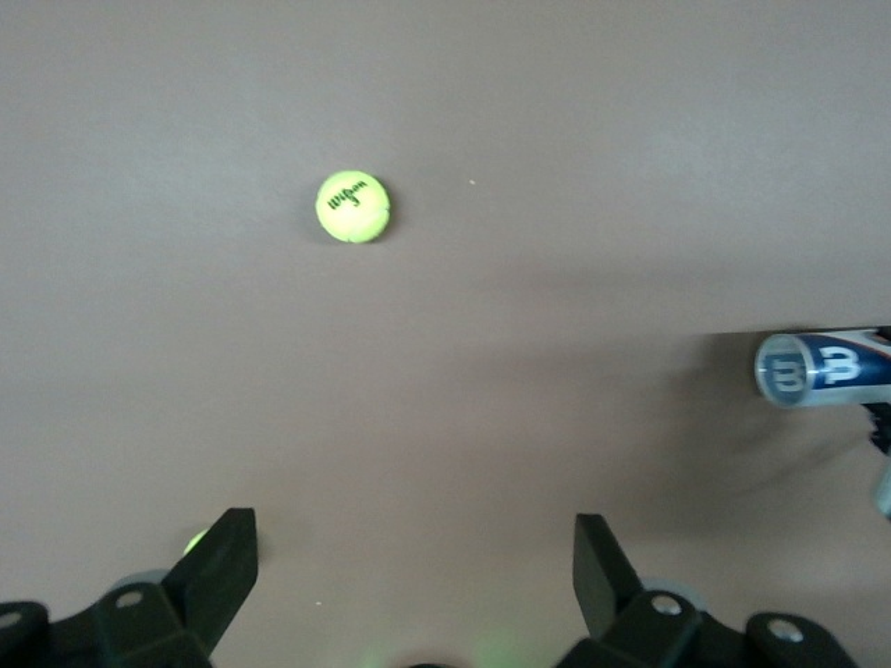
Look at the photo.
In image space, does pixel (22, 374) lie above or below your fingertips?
above
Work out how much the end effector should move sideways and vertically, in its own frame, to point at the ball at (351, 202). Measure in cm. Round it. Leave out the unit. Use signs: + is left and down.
8, -16
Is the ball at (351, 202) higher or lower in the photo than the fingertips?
higher
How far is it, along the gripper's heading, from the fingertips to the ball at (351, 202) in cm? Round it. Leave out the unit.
35
